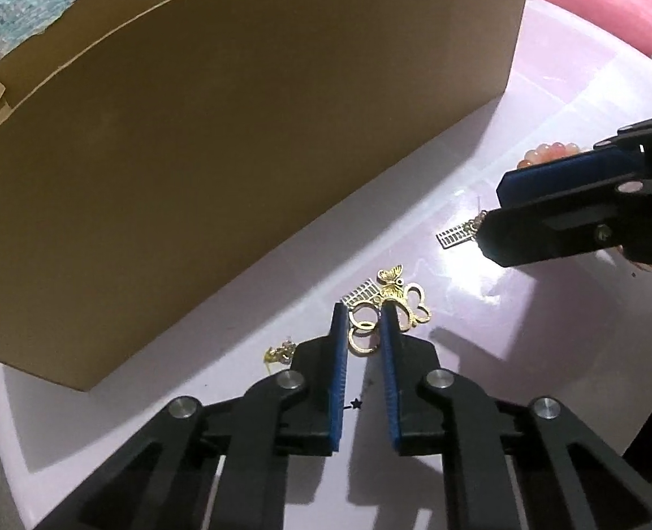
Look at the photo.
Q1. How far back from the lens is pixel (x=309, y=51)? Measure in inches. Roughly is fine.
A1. 3in

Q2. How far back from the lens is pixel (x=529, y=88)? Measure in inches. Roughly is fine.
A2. 7in

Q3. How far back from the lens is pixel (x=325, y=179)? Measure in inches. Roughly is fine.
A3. 5in

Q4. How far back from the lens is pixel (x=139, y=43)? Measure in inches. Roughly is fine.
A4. 2in

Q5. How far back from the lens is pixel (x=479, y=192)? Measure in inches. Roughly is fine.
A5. 6in

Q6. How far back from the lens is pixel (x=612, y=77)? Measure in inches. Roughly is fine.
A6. 6in

